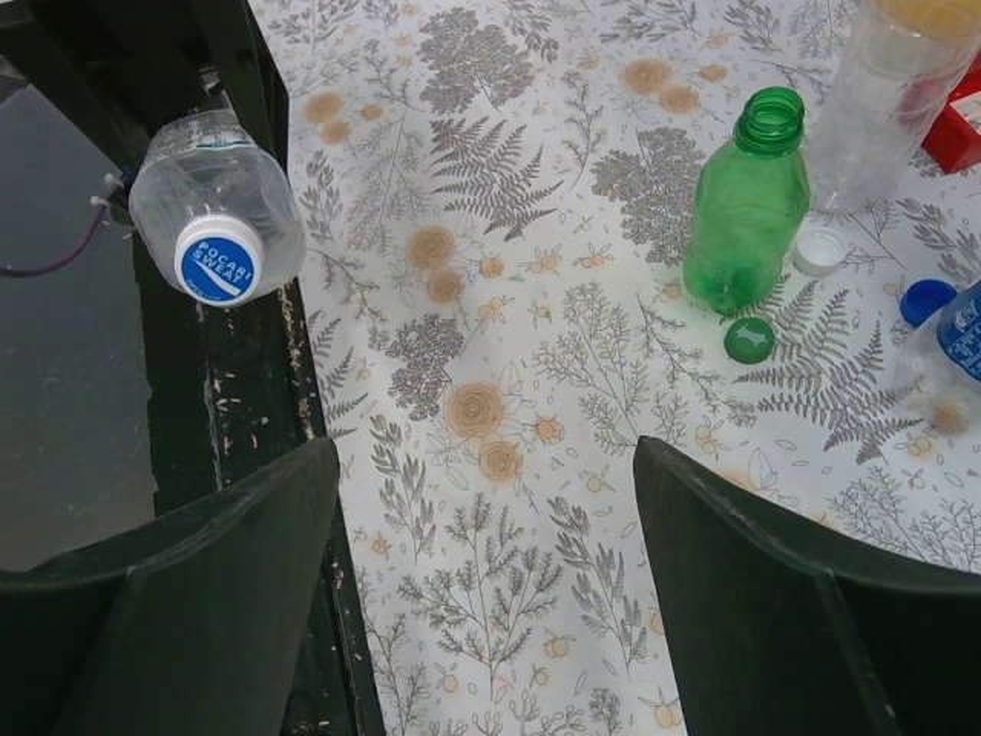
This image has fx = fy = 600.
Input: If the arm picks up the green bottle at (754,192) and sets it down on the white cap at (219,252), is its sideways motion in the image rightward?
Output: No.
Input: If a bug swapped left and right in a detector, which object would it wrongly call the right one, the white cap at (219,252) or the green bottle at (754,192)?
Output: The white cap.
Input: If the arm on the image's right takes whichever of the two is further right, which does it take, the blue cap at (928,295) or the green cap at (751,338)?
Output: The blue cap.
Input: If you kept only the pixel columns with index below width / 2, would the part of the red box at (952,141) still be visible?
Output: No.
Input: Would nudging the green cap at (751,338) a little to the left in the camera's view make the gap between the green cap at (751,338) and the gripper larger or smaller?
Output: Smaller.
